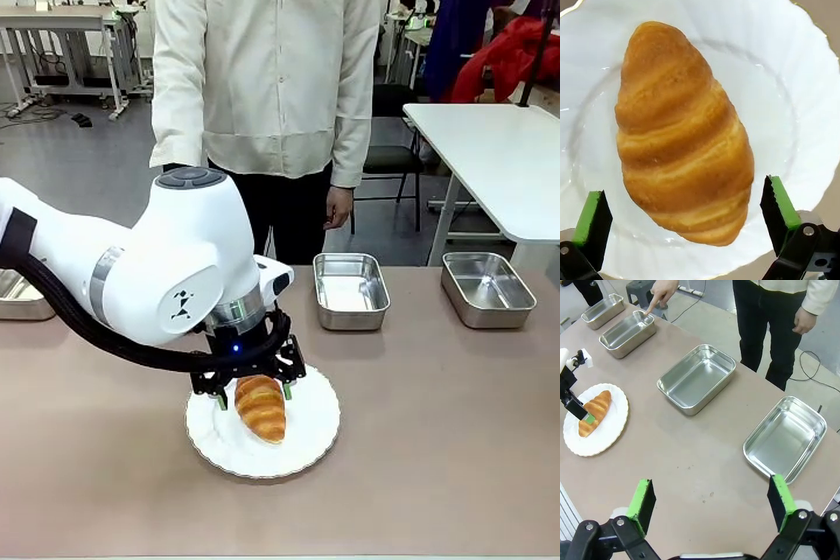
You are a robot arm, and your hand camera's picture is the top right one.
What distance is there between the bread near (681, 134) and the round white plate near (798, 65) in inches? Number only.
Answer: 3.4
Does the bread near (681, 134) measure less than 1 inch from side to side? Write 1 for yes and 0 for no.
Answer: 0
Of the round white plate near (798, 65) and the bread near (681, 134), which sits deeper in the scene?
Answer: round white plate
